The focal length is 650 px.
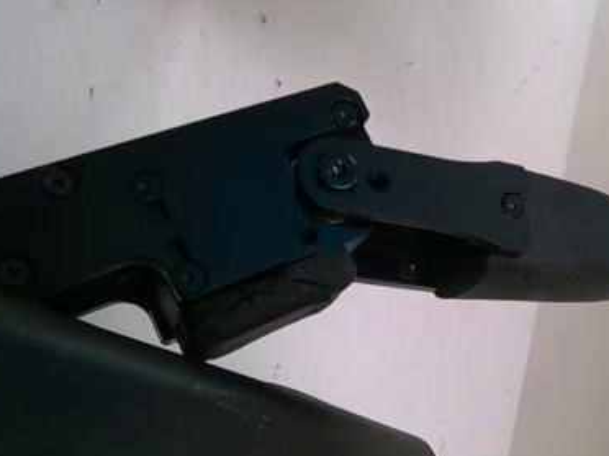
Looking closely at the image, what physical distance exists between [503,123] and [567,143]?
0.822ft

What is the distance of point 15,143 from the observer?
0.589ft

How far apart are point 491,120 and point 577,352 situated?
1.294 ft

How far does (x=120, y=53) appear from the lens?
20.8 cm

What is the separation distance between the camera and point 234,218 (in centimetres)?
8.3

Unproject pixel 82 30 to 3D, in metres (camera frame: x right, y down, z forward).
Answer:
(-0.062, -0.056, 0.197)

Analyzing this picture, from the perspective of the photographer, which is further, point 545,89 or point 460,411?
point 545,89

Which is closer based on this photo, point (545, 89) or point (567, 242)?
point (567, 242)

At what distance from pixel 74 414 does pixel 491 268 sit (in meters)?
0.058

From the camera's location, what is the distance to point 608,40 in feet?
3.201

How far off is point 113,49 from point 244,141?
0.135m

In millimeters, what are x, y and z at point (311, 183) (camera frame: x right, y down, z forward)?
(1, -6, 85)

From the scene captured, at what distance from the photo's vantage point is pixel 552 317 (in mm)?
786

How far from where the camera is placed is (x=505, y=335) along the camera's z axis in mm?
560

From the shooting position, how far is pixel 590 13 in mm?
835

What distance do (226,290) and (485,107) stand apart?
0.444 m

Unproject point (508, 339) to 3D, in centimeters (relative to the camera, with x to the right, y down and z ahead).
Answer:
(18.7, 10.2, 57.0)

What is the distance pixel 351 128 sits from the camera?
0.092m

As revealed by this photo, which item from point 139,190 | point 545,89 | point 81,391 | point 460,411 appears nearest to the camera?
point 81,391

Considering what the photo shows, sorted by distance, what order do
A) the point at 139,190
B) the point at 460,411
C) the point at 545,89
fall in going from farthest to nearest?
1. the point at 545,89
2. the point at 460,411
3. the point at 139,190

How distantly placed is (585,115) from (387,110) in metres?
0.672

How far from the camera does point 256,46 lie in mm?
261

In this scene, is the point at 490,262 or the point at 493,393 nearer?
the point at 490,262
